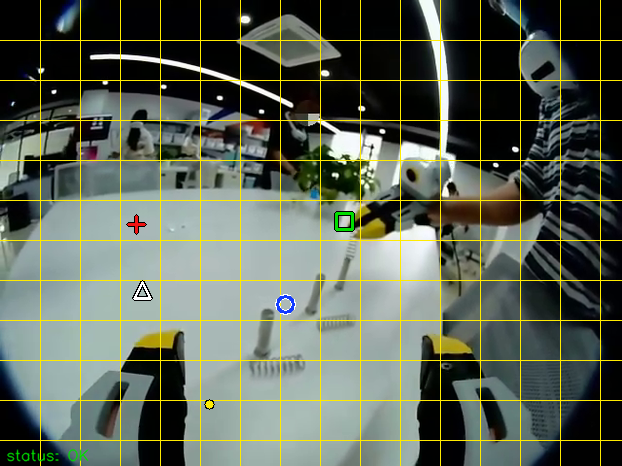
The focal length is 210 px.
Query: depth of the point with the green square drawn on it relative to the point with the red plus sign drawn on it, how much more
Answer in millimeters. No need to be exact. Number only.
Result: 531
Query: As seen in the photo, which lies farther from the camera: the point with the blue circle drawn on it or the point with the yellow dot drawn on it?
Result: point with the blue circle drawn on it
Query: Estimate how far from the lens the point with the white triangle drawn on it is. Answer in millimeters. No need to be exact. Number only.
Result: 214
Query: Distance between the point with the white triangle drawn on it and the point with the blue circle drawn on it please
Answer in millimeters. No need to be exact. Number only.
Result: 211
